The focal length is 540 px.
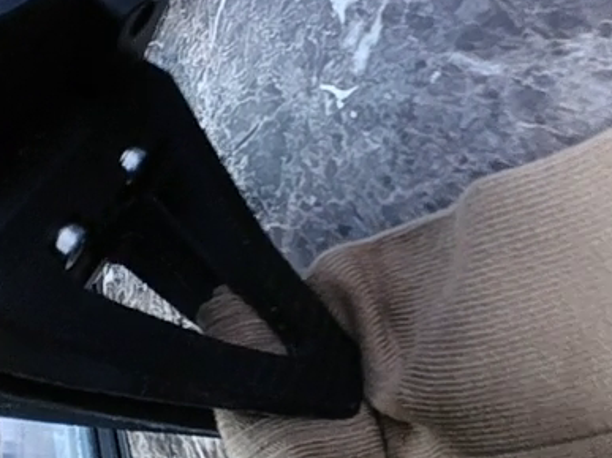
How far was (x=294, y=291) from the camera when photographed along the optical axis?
0.11 metres

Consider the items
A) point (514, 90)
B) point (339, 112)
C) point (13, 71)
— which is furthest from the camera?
point (339, 112)

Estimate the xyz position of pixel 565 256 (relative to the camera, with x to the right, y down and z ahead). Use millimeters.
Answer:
(40, 4, 78)

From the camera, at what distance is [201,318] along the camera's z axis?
11.9cm

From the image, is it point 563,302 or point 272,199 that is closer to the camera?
point 563,302

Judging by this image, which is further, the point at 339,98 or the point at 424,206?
the point at 339,98

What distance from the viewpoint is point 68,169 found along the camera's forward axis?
3.11 inches

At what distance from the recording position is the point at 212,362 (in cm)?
8.6

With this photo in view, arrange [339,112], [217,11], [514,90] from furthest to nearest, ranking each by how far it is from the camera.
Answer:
[217,11] → [339,112] → [514,90]

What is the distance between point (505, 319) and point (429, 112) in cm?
5.3

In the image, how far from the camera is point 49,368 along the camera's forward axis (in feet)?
0.24

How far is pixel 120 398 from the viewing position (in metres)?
0.09

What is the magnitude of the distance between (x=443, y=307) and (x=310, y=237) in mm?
55

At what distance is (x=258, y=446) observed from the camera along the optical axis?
0.334 feet

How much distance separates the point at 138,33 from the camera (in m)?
0.09

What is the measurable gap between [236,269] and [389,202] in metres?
0.04

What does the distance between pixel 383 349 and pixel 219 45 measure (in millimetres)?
177

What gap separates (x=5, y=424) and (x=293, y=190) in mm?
638

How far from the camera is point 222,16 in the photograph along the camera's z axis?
243mm

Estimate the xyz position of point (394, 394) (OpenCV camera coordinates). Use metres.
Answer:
(0.017, 0.031, 0.099)

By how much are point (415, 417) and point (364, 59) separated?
0.306 ft

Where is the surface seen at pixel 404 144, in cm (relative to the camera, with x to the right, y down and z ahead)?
(2.2, -1.9, 12.1)

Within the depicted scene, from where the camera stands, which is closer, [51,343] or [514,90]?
[51,343]
